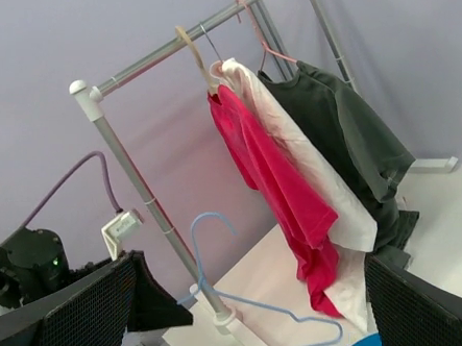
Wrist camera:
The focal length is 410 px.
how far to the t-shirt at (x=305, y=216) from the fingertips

44.9 cm

